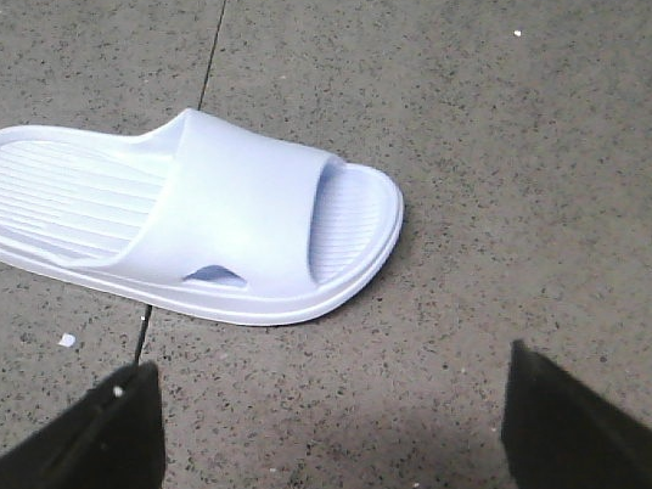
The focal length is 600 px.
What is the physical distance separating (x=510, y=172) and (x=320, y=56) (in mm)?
154

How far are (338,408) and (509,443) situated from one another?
186 millimetres

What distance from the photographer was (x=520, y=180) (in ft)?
1.227

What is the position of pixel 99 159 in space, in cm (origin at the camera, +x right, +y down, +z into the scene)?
(-12.6, -4.7, 33.4)

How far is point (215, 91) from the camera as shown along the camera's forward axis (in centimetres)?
39.8

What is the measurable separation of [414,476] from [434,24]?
0.320 metres

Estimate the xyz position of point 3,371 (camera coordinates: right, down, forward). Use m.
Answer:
(-0.158, 0.062, 0.294)

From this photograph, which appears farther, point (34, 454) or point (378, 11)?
point (378, 11)

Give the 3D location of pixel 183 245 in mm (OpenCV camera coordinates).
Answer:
(-68, 0, 285)

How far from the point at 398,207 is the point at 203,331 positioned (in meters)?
0.121

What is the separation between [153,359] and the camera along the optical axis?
0.301 metres

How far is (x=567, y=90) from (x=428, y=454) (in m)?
0.272

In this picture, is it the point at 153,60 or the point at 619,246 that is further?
the point at 153,60

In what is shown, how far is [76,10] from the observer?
43.1cm

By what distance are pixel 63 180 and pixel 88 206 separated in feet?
0.072

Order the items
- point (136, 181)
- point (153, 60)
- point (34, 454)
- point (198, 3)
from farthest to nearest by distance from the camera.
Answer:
point (198, 3) > point (153, 60) > point (136, 181) > point (34, 454)

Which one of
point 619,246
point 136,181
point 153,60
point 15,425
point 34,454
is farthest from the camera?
point 153,60

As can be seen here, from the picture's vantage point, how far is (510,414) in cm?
11.3

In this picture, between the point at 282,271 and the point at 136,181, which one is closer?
the point at 282,271

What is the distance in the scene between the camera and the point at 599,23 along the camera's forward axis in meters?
0.458

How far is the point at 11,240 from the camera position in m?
0.306

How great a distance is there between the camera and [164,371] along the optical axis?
298 millimetres

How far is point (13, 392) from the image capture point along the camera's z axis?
0.289 m
